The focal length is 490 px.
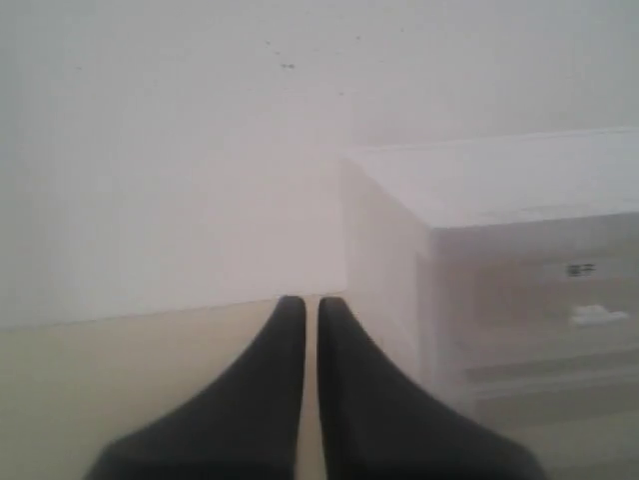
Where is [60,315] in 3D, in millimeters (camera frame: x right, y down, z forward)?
(-335, 127, 647)

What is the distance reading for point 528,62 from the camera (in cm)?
62.5

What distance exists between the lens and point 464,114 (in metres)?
0.64

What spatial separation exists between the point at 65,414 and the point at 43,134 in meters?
0.32

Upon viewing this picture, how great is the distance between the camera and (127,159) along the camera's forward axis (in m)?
0.60

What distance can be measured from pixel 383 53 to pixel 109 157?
35.8 centimetres

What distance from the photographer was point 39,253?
62.1 cm

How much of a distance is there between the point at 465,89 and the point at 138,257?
471 millimetres

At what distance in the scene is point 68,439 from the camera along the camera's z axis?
1.478ft

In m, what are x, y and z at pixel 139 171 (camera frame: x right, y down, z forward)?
(-0.220, -0.057, 0.609)

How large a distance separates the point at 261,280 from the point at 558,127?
0.44 metres

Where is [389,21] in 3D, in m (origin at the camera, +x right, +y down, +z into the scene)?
(0.087, -0.237, 0.597)

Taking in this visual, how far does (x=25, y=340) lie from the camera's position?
64.0 cm

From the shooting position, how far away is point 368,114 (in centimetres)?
62.3

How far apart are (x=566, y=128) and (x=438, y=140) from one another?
17.1 cm

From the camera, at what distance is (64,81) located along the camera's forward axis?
574mm

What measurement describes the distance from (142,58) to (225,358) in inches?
14.12

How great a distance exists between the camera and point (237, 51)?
588 millimetres
